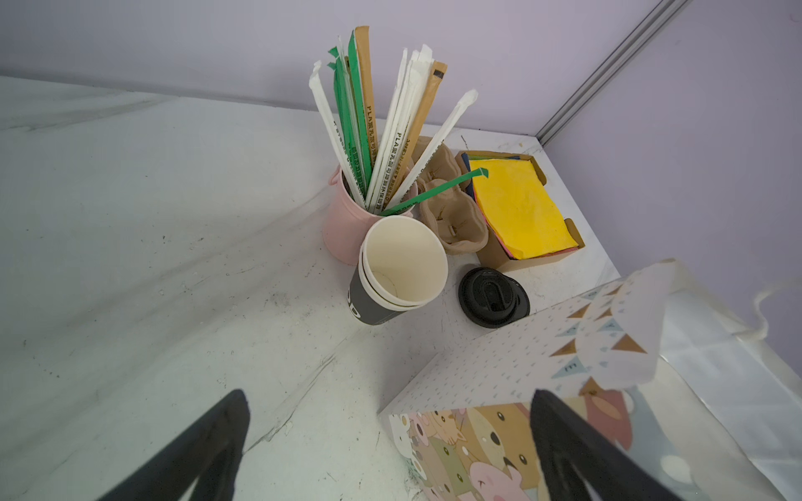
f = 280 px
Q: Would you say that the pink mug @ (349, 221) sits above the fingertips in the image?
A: Yes.
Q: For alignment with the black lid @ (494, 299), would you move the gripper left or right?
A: Should be right.
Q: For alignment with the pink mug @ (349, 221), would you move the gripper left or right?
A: Should be left.
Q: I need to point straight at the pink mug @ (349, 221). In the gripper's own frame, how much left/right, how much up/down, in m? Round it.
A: Move 0.05 m left and 0.03 m down.
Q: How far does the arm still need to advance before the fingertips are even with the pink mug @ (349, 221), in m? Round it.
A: Around 0.23 m forward.
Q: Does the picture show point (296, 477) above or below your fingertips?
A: In the picture, point (296, 477) is below the fingertips.
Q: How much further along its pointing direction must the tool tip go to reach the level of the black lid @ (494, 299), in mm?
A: 276 mm along the approach axis.
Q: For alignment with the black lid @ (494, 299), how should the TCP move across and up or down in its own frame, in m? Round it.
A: It's 0.15 m right and 0.17 m down.
